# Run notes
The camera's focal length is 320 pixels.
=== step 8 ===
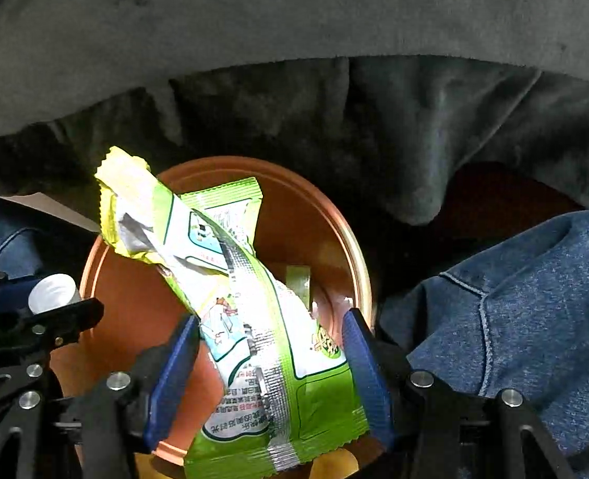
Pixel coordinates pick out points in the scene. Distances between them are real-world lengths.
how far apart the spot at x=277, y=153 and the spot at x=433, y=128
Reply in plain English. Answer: Around 11.6 cm, point to point.
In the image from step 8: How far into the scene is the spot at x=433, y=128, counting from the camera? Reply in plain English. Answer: The depth is 15.5 cm.
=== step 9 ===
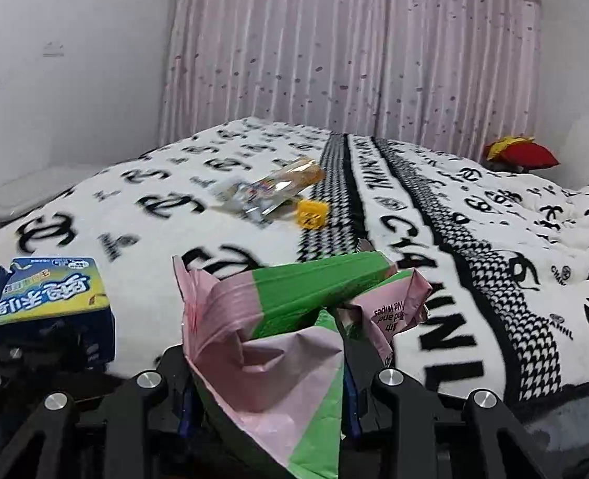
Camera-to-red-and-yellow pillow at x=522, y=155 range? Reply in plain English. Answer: About 167.4 cm.
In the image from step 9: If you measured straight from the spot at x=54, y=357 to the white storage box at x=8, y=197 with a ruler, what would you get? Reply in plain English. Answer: roughly 128.9 cm
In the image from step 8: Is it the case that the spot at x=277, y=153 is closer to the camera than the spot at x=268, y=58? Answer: no
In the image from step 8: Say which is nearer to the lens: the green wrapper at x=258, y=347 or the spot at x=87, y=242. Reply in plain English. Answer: The green wrapper at x=258, y=347 is closer to the camera.
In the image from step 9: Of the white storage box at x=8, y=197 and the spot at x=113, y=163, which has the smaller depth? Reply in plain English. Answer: The white storage box at x=8, y=197 sits closer.
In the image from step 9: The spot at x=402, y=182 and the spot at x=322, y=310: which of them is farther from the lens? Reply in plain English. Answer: The spot at x=402, y=182, it's more distant.
